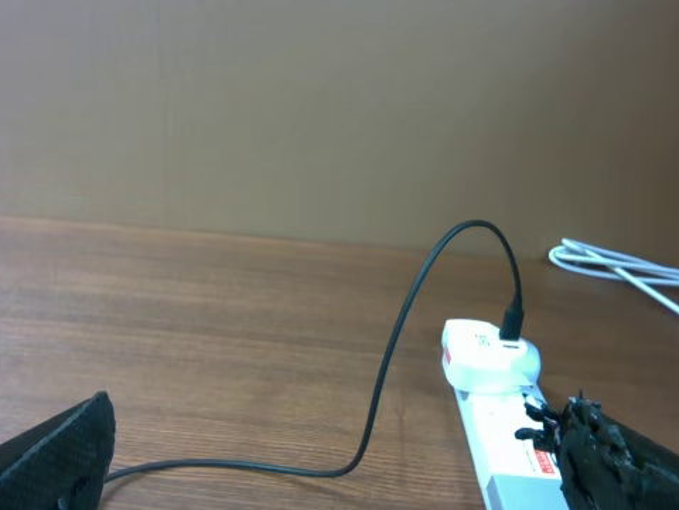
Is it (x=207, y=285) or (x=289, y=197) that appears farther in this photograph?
(x=289, y=197)

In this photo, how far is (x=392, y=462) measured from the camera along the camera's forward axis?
12.32 inches

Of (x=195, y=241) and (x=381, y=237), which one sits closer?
(x=195, y=241)

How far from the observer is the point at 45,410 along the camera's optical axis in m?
0.324

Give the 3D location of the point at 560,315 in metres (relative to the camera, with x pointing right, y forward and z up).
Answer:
(0.251, 0.519, -0.068)

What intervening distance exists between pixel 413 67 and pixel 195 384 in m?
0.424

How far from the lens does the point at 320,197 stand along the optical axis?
2.019 ft

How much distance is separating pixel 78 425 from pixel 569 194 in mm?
649

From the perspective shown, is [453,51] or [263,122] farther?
[263,122]

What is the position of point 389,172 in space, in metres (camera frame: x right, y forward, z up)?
(0.066, 0.601, 0.108)

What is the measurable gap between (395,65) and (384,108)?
0.050m

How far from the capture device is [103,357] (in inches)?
14.96

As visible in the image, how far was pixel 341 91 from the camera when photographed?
21.88 inches

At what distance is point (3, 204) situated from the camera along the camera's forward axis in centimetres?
62.0

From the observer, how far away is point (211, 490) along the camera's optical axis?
0.281 m

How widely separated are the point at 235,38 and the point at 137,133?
0.568ft

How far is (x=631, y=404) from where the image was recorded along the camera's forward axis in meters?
0.392

